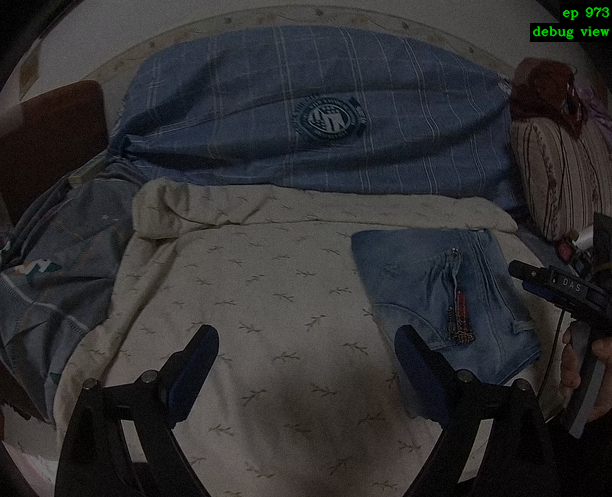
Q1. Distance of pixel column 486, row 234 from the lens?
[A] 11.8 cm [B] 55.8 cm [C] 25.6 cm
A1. C

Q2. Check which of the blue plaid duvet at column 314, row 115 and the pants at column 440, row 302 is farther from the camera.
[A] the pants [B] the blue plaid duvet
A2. B

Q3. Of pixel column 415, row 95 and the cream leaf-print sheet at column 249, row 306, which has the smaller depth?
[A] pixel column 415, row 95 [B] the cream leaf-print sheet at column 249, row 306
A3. B

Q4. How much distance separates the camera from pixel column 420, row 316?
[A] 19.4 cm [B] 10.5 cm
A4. A

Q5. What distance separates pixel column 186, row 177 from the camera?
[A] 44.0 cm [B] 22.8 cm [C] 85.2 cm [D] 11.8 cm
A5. A

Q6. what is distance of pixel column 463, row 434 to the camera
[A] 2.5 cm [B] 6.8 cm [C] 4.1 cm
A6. C

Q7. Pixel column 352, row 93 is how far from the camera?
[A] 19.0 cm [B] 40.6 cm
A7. B

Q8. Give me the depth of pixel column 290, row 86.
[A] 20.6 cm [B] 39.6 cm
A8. B

